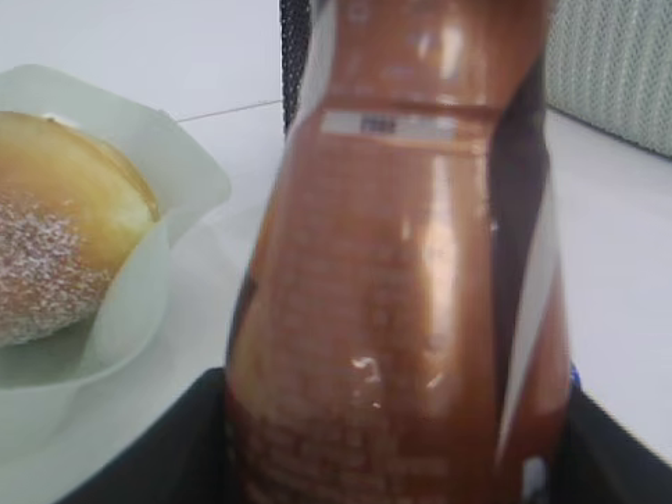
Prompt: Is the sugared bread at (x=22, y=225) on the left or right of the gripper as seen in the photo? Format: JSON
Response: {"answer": "left"}

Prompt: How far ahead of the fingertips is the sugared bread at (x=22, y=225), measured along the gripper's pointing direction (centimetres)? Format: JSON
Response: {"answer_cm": 5.9}

